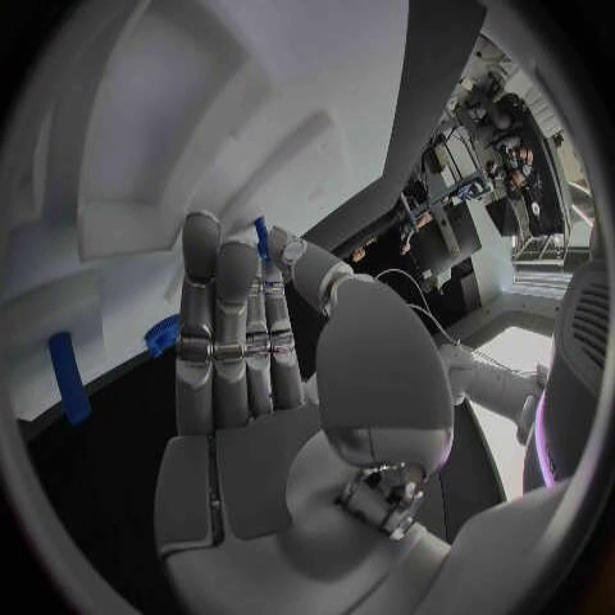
Does the point at (151, 344) sit beyond the 11 cm mark from the camera? Answer: yes
How far apart are the point at (310, 227) and the point at (370, 208) in real space, point to point? Give it in centimetres. Answer: 20.5 cm
What's the camera depth reading for the point at (235, 221)? Give it in centimetres. Answer: 10.8 cm
Estimate depth: the point at (274, 194). Give it in centimetres. Answer: 10.8 cm
